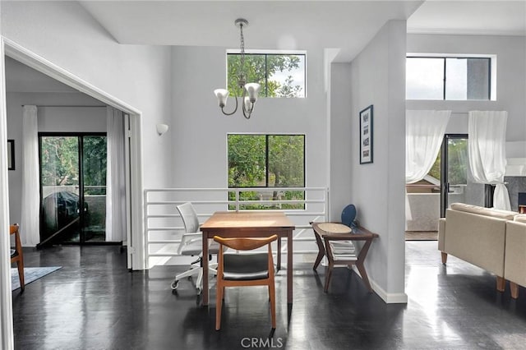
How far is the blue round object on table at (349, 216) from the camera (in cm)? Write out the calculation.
Endpoints: (352, 204), (346, 225)
Physical size ≈ 28.1 cm
Size in the image = √((352 - 346)² + (225 - 204)²) = 22 px
Focal length ≈ 290 px
Depth = focal length × physical size / size in the image = 290 × 28.1 / 22 = 370.4 cm
